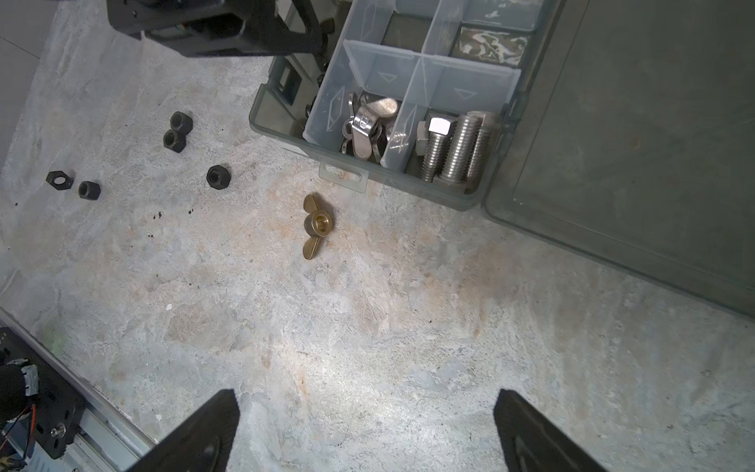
- Suppose someone rolled the brass wing nut near (x=318, y=222) directly at the lid near (x=625, y=174). Would it head toward the right or left of the photo?
- Right.
- If the brass wing nut near (x=318, y=222) were shoved sideways into the lid near (x=625, y=174), which side of the brass wing nut near (x=318, y=222) would take the hit, left or right, as the camera sees it?
- Right.
